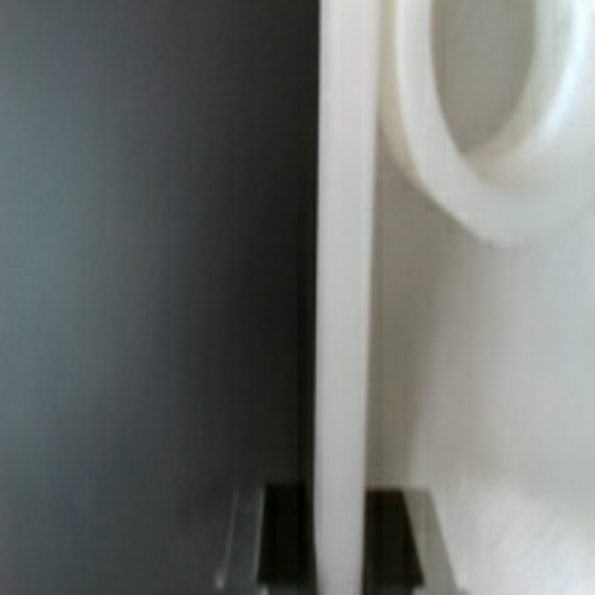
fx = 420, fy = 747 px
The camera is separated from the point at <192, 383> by 107 mm.
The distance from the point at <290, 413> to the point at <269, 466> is 10 mm.
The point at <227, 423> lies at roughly 108 mm from the camera.
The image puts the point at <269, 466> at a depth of 109 mm.
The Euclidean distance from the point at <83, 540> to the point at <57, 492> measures 10 mm.
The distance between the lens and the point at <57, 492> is 115 mm.
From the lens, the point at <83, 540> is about 116 mm away.
